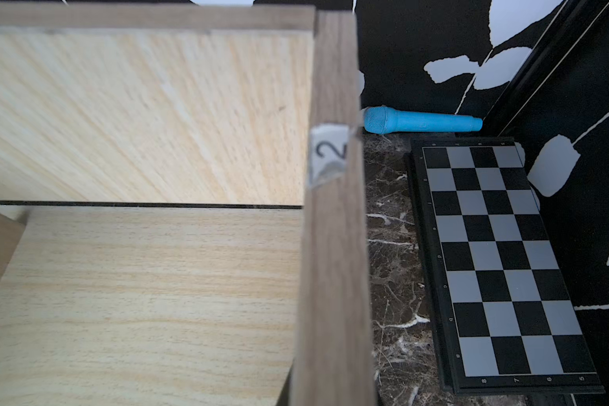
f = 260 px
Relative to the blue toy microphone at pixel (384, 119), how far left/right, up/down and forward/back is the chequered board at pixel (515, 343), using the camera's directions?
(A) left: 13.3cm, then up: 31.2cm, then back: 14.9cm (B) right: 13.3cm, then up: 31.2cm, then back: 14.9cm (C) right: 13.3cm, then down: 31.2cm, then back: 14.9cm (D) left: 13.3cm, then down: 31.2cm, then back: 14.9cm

(C) right: 13.3cm, then down: 31.2cm, then back: 14.9cm

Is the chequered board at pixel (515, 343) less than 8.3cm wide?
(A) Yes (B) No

(B) No

